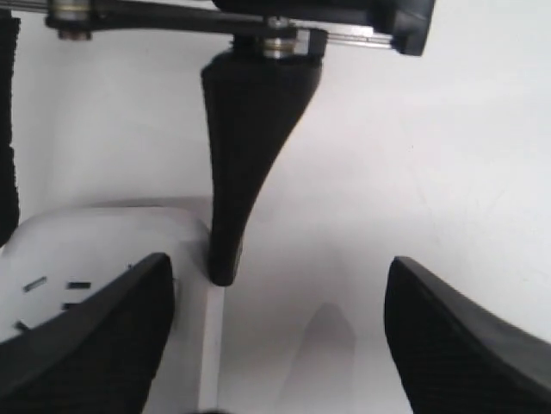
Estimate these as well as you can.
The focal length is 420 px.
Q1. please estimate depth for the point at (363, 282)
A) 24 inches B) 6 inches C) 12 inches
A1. B)

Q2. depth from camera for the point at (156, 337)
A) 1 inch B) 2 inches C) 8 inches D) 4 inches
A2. D)

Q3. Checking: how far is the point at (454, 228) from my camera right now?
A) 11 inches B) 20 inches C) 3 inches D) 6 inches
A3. D)

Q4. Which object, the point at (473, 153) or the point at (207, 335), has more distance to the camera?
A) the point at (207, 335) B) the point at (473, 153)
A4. B)

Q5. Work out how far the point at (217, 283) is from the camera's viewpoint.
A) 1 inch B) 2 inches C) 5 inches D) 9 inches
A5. C)

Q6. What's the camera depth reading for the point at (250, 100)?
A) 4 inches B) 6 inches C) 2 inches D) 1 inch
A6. A)

